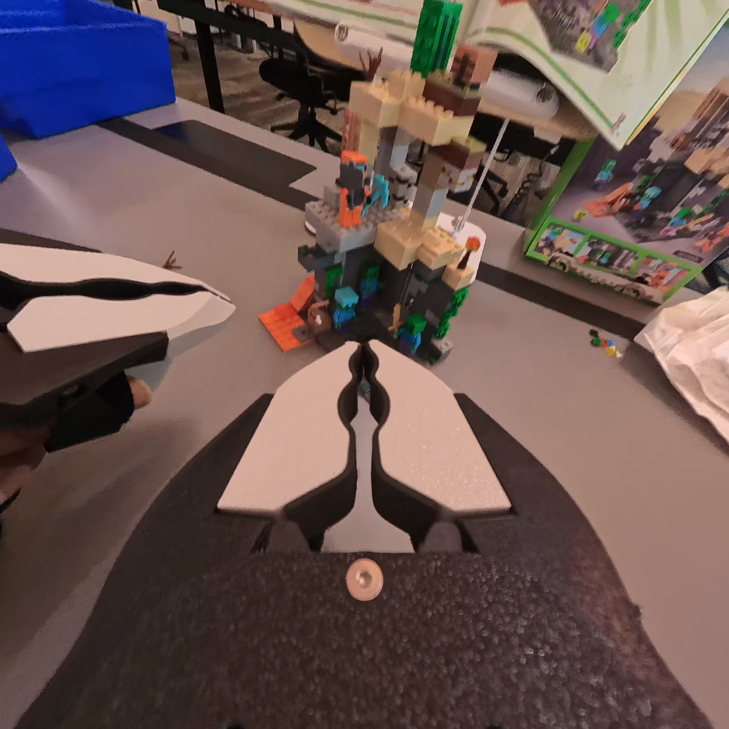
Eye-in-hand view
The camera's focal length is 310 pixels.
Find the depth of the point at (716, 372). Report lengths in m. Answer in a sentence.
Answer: As far as I can tell, the point at (716, 372) is 0.302 metres from the camera.
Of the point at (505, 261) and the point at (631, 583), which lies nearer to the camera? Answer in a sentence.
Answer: Of the point at (505, 261) and the point at (631, 583), the one in front from the camera's view is the point at (631, 583).
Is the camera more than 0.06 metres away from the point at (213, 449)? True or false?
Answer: true
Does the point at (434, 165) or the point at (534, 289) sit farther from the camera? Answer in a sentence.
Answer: Comparing how far the point at (434, 165) and the point at (534, 289) are from the camera, the farther is the point at (534, 289).
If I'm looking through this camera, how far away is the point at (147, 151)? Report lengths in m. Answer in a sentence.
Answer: Looking through the camera, the point at (147, 151) is about 0.440 metres away.
